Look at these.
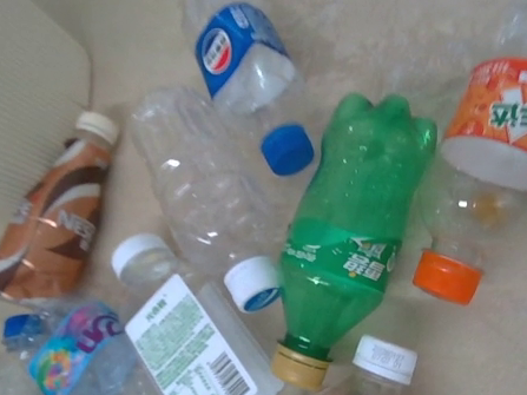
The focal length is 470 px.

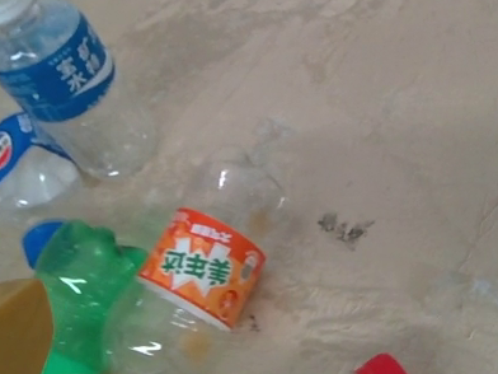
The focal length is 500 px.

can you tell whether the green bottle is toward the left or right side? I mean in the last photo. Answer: left
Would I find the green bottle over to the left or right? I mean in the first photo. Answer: right
